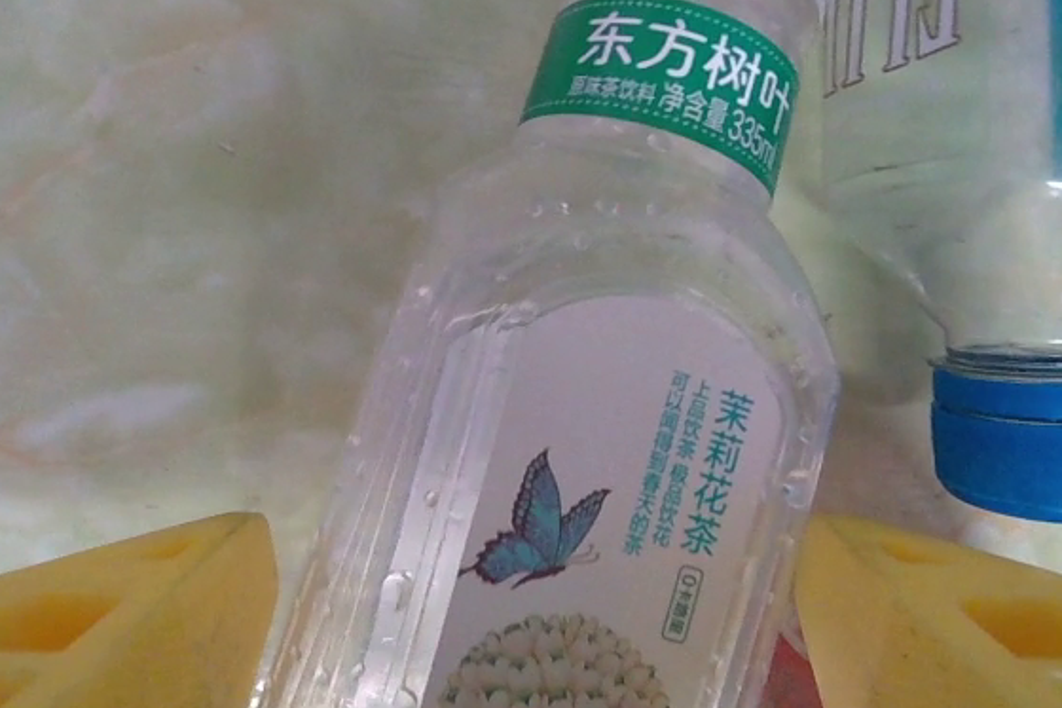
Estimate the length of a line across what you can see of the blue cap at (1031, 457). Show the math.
True size ~ 2.4 cm
Edge pixels: (1031, 359), (1031, 519)
Size in pixels = 519 - 359 = 160 px
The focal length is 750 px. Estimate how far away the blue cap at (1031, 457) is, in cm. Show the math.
Distance from the camera = focal length * true size / size in pixels = 750 * 2.4 / 160 = 11.2 cm
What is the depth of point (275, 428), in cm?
13.1
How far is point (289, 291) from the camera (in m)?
0.13
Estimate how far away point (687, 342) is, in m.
0.08
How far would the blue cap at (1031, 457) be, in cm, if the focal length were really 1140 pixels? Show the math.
Distance from the camera = focal length * true size / size in pixels = 1140 * 2.4 / 160 = 17.1 cm
